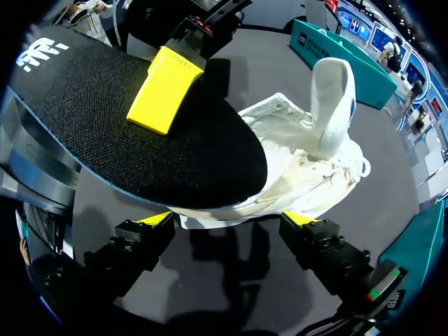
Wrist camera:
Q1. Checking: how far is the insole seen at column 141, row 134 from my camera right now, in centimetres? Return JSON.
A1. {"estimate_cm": 5.6}

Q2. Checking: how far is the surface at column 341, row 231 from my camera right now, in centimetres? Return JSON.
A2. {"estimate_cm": 15.8}

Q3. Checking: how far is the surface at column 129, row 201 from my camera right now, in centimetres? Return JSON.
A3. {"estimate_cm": 18.6}

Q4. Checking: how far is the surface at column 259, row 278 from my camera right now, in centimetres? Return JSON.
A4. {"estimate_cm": 14.1}

